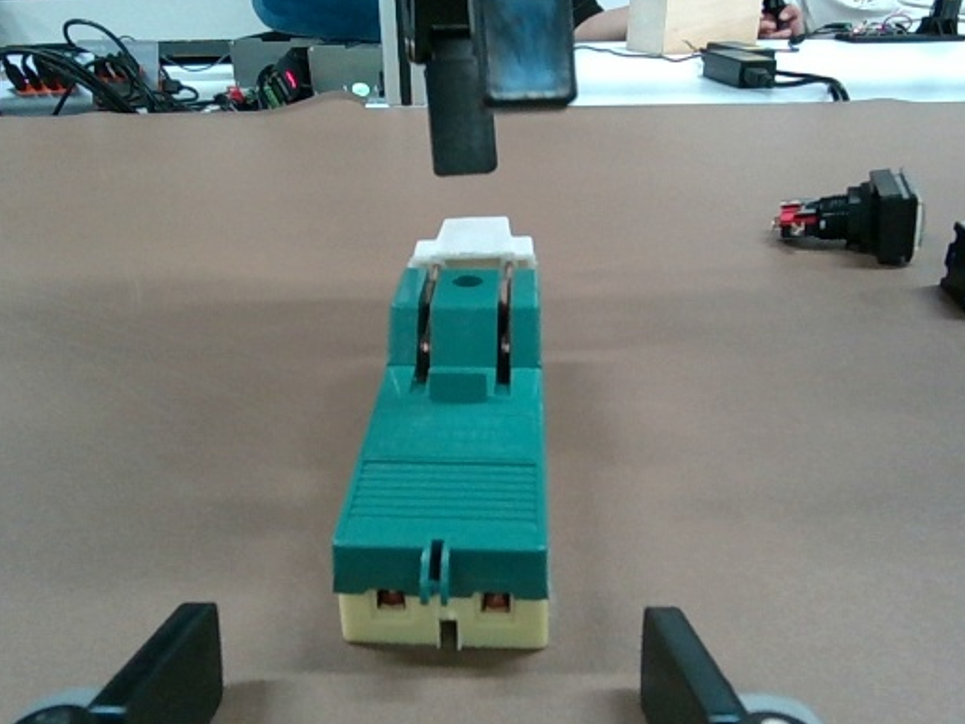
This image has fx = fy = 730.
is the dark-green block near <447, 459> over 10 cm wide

No

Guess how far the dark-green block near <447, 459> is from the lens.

The camera sees the dark-green block near <447, 459> at a depth of 16.6 cm.

